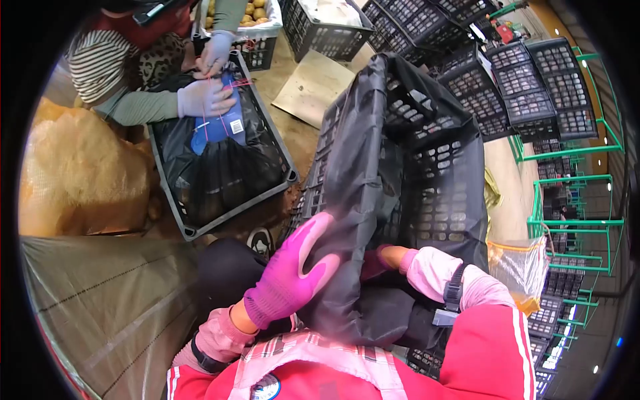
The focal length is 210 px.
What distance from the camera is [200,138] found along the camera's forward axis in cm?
43.4

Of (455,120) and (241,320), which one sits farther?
(455,120)

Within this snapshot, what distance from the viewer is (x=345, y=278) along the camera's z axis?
0.24m

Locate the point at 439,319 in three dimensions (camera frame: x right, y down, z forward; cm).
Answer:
(18.8, 17.7, 28.1)

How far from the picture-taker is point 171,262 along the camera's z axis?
0.35 metres

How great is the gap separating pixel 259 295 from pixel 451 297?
0.30 meters

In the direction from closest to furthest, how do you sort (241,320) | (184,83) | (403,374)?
(403,374), (241,320), (184,83)

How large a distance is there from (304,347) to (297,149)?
723 mm

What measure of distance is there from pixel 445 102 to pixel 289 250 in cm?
44.7

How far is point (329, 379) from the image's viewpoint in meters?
0.18

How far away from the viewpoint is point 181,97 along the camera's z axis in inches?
12.78

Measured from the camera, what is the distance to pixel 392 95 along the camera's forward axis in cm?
40.7

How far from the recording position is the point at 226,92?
39.6 centimetres

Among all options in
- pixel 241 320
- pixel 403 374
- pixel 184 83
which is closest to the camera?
pixel 403 374

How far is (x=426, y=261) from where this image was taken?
1.088 ft

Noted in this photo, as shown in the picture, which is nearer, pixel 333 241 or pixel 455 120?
pixel 333 241

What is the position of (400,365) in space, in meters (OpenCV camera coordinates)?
(0.098, 0.206, 0.213)

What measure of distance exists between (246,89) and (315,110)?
1.291ft

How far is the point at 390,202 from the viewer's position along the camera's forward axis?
1.629 feet

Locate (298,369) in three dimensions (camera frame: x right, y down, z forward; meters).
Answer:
(-0.037, 0.187, 0.195)

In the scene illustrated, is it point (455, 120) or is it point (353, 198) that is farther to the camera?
point (455, 120)

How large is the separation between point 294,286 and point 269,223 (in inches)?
22.01

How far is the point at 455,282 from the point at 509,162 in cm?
243.2
